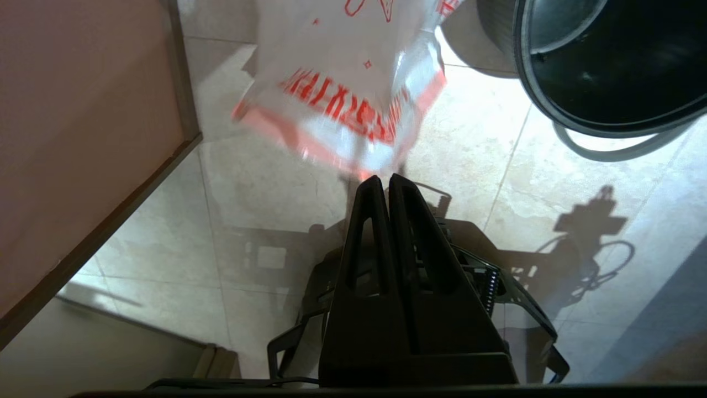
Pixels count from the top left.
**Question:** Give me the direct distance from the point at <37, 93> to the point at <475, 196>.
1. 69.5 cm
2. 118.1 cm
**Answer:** 1. 69.5 cm

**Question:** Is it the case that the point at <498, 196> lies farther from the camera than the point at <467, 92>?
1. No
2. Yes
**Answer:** 2. Yes

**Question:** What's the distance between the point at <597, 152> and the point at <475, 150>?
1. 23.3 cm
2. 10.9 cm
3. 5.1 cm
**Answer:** 1. 23.3 cm

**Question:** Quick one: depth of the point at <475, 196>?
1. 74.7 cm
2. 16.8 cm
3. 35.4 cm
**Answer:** 1. 74.7 cm

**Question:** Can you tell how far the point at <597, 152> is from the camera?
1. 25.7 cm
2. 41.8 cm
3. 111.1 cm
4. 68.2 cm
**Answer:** 4. 68.2 cm

